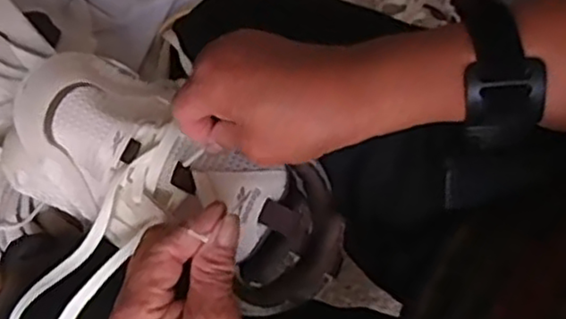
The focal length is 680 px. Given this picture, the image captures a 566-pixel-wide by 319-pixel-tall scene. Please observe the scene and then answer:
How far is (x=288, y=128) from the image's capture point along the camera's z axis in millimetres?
337

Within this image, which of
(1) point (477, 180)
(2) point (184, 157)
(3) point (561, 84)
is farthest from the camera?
(2) point (184, 157)

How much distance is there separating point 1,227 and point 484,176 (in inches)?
22.55

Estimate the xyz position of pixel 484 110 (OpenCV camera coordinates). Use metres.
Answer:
(0.097, -0.024, 0.336)

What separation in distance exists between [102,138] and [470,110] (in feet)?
0.72

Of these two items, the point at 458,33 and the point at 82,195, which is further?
the point at 82,195

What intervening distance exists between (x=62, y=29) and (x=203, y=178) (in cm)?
58.9

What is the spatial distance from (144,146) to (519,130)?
216 mm

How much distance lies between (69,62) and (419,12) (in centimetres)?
45.3

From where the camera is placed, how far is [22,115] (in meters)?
0.43

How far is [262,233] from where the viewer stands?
404 mm

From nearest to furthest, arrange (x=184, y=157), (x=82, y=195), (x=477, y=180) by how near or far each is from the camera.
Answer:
1. (x=477, y=180)
2. (x=184, y=157)
3. (x=82, y=195)

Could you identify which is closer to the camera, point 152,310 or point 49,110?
point 152,310

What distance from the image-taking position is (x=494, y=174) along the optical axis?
1.164 feet

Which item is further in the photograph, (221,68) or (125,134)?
(125,134)

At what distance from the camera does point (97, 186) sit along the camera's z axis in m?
0.44

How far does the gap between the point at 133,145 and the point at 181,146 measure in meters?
0.03

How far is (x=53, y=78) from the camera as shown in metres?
0.42

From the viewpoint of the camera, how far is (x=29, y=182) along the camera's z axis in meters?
0.47

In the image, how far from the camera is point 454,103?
334 mm

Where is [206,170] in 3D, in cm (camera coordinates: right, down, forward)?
(-4.6, 0.6, 40.3)

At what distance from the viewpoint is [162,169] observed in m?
0.41

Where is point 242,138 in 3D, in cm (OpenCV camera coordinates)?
(-2.1, -1.0, 34.7)
